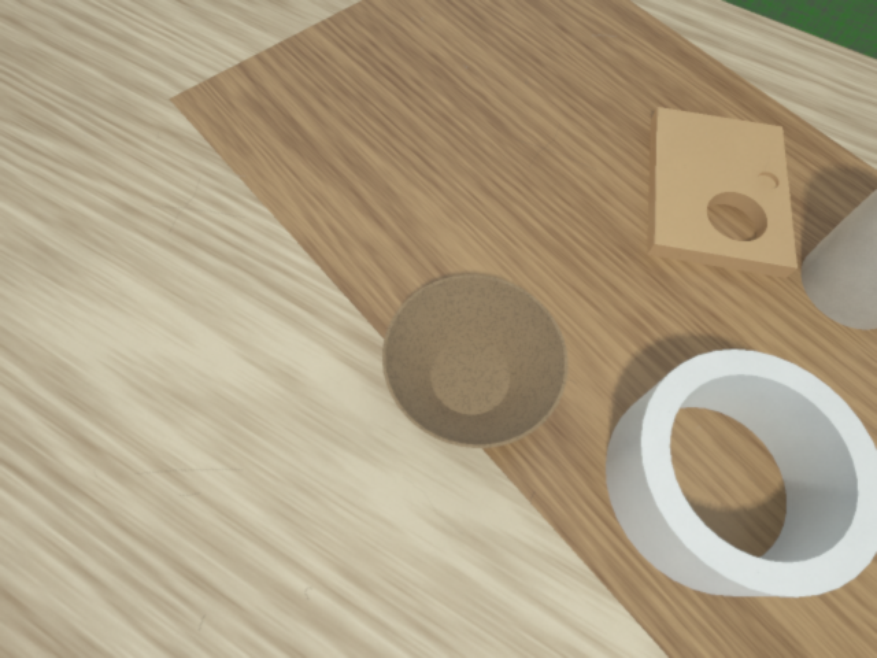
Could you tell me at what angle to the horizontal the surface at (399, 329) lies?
approx. 56 deg
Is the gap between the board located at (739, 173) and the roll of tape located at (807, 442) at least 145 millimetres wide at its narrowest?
no
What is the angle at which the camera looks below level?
approx. 65 deg
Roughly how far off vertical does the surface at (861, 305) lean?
approx. 3 deg
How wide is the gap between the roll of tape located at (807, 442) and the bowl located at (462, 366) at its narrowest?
approx. 33 millimetres
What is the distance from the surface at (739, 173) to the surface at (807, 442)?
approx. 169 millimetres
